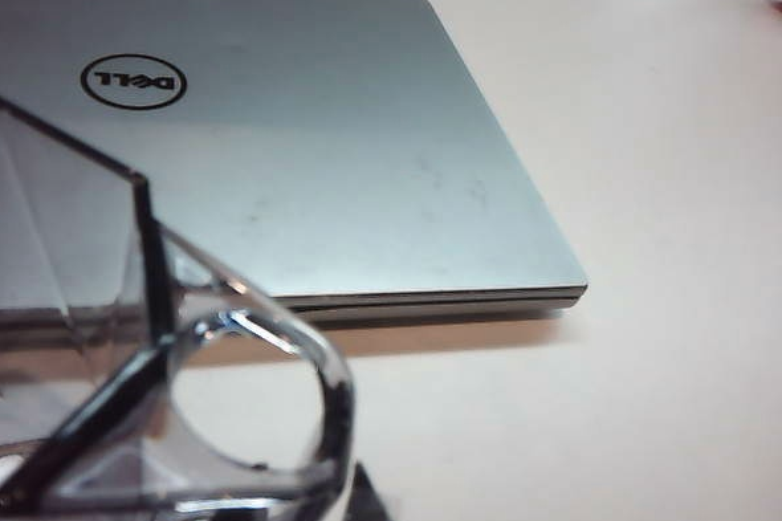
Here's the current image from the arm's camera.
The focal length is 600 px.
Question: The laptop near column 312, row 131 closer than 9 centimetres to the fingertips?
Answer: nope

